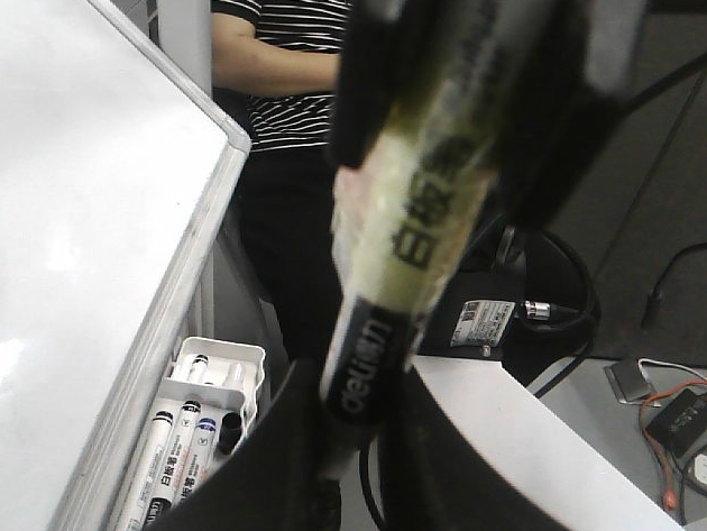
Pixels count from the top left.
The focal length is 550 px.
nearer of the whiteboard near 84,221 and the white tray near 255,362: The whiteboard.
